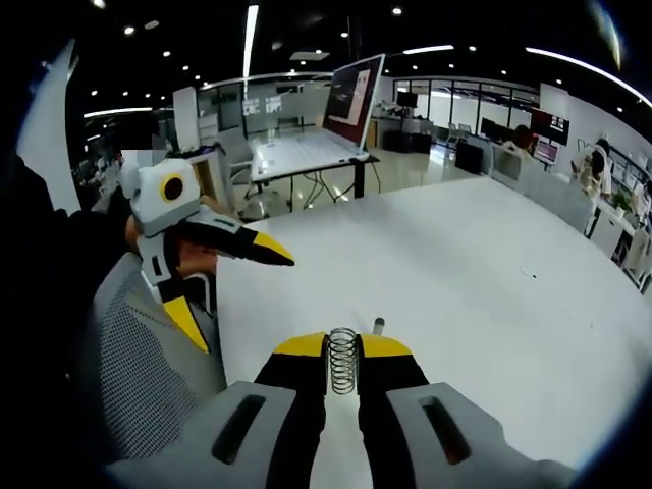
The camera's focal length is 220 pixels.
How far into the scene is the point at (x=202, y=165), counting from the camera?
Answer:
65.6in
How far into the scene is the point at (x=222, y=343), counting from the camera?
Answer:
9.9in
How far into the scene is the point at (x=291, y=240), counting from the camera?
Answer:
18.1in
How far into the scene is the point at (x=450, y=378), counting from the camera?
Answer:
8.0in
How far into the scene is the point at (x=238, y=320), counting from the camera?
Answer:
11.4in
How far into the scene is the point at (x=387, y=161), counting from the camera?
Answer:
156.1in
